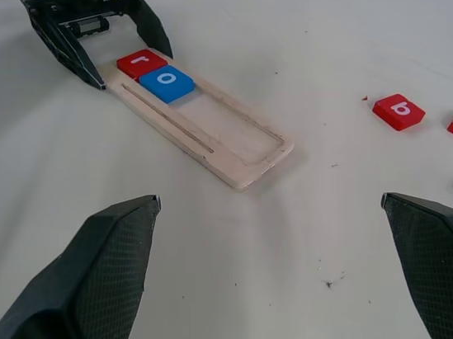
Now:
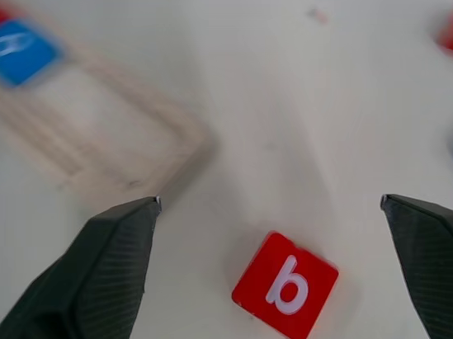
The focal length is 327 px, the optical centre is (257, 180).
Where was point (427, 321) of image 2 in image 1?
on the gripper
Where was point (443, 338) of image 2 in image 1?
on the gripper
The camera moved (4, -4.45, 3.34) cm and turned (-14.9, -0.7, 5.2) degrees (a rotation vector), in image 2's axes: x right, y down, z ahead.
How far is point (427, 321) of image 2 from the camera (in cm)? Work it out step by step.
Match in image 1: it moves with the camera, so can't triangulate
Estimated depth ~ 8.0 cm
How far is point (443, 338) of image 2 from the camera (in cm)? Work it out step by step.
Match in image 1: it moves with the camera, so can't triangulate
Estimated depth ~ 7.3 cm
